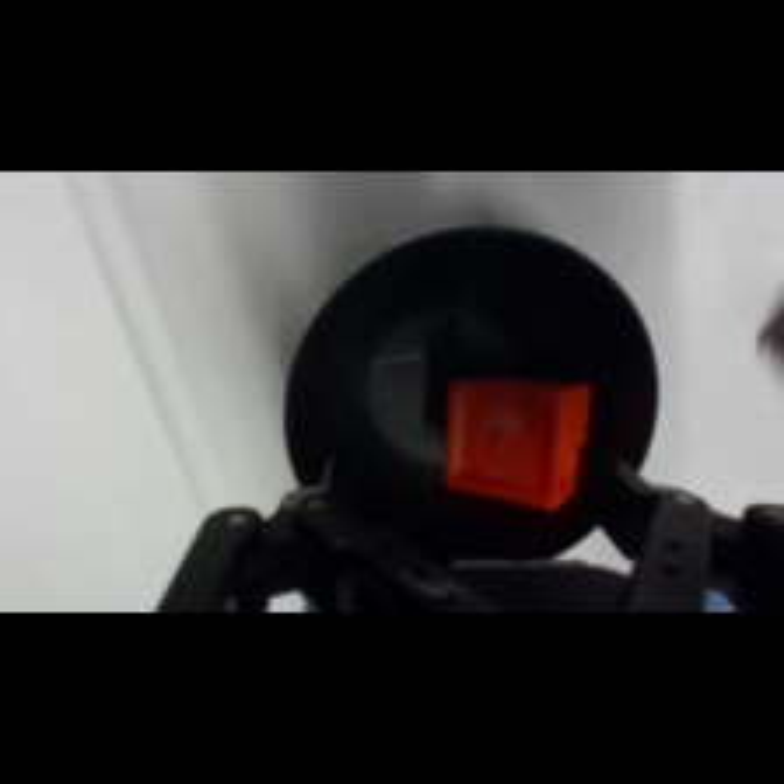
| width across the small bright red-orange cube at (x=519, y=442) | 60 mm |
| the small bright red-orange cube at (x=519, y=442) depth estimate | 194 mm |
